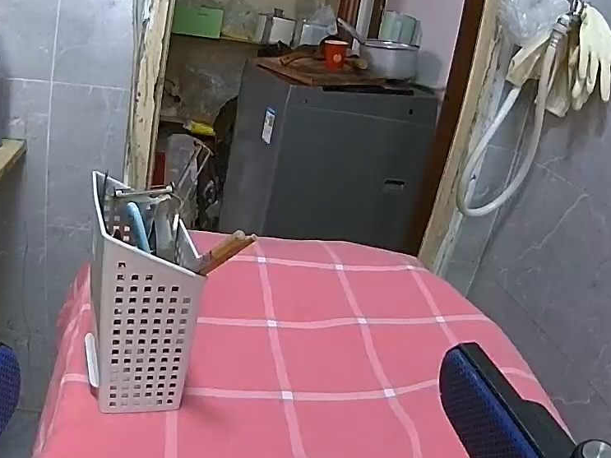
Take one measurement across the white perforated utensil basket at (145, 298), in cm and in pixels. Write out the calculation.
Physical size ≈ 7.8 cm
Edges: (91, 292), (201, 295)
Apparent size = √((201 − 91)² + (295 − 292)²) = 110 px
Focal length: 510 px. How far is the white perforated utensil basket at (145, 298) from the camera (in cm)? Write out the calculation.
Depth = focal length × physical size ÷ apparent size = 510 × 7.8 ÷ 110 = 36.2 cm
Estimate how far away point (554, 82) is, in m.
0.85
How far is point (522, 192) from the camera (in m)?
1.01
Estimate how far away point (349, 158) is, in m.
1.43
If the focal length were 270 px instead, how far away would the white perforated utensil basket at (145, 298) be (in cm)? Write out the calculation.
Depth = focal length × physical size ÷ apparent size = 270 × 7.8 ÷ 110 = 19.1 cm
